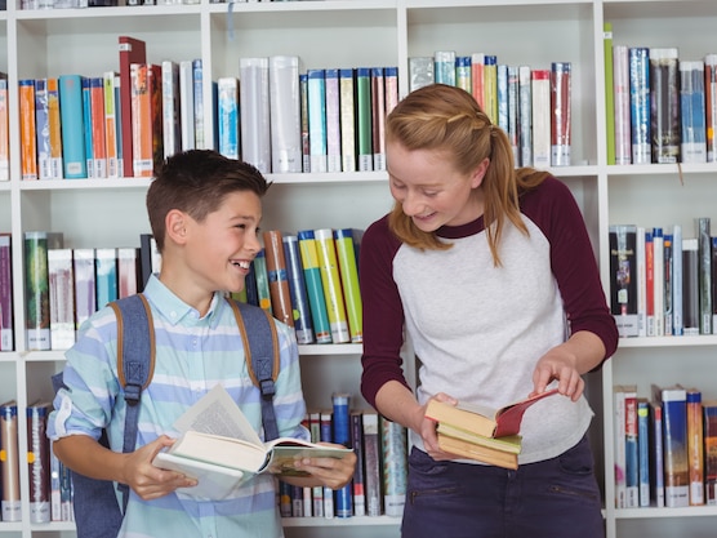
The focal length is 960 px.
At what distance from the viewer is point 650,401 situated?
259cm

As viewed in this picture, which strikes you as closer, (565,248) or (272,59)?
(565,248)

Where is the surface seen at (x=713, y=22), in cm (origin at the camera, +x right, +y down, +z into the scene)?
(101, -70, 272)

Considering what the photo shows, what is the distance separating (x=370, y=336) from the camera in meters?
2.11

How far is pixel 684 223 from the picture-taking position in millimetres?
2764

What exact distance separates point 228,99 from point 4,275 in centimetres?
74

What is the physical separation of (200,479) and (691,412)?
1.40 meters

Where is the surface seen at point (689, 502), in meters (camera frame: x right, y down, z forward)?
(0.87, 0.62, 2.52)

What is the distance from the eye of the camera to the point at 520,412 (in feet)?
5.38

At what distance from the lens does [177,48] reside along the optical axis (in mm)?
2765

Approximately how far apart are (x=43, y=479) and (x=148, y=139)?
93 cm

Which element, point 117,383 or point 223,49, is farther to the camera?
point 223,49

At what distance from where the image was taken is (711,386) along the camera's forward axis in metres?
2.78

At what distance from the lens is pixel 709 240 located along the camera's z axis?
2.49m

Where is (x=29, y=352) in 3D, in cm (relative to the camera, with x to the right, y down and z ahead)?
(-85, 22, 250)

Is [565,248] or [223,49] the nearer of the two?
[565,248]

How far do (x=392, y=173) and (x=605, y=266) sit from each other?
0.85 m

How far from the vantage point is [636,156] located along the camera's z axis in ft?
8.13

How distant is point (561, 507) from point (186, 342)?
0.84 metres

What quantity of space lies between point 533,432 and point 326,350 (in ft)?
2.31

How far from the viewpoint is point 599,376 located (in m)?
2.53
